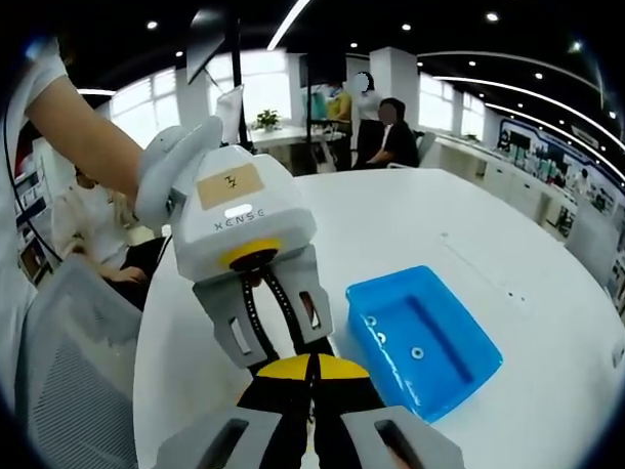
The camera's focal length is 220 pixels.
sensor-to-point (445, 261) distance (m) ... 0.344
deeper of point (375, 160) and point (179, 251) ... point (375, 160)
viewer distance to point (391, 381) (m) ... 0.158
